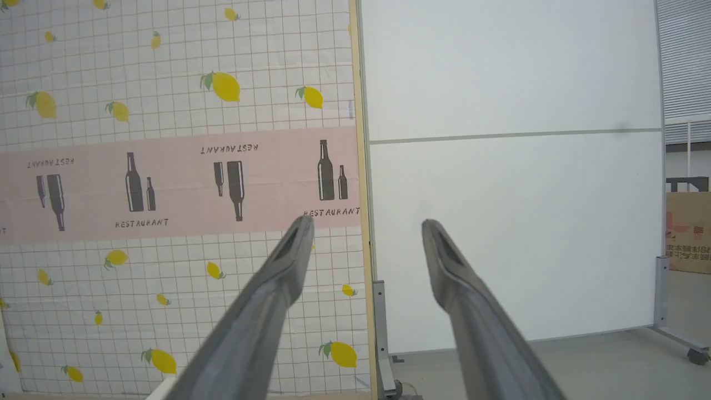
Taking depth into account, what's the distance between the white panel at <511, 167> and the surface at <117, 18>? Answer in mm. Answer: 1396
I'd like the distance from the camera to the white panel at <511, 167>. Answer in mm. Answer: 1005
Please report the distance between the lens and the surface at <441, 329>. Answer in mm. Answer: 1054
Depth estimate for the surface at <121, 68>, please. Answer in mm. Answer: 815
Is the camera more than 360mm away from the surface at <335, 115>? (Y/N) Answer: Y
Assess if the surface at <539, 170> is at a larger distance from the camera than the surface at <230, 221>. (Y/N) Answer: Y
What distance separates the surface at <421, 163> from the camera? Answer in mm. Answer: 1008
